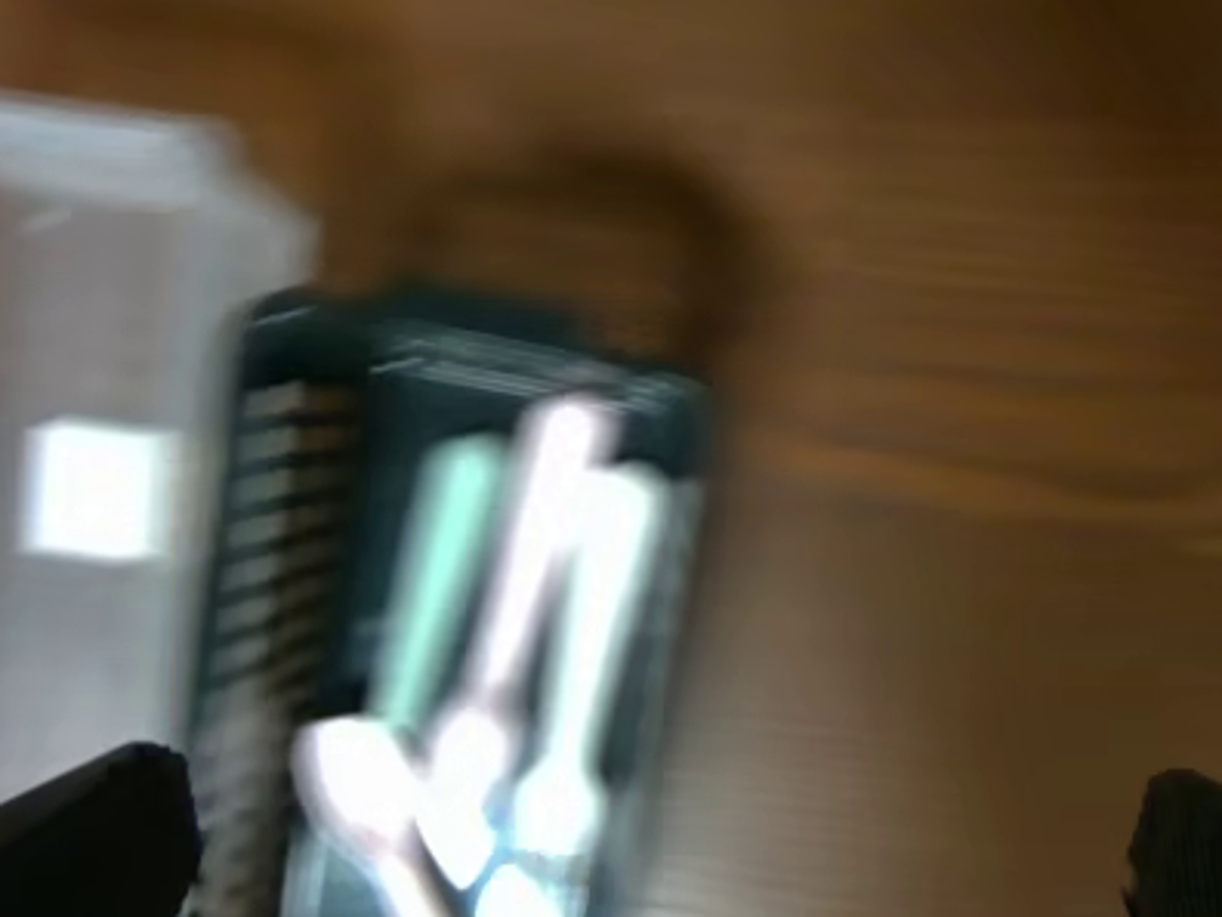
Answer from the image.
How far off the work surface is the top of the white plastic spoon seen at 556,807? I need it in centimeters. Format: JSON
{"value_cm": 1.7}
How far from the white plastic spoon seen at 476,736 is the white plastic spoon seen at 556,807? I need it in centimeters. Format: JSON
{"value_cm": 3.7}
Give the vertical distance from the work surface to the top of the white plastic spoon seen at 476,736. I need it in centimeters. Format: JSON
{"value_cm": 1.5}
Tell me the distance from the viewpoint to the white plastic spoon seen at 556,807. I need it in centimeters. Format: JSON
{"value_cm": 34.4}
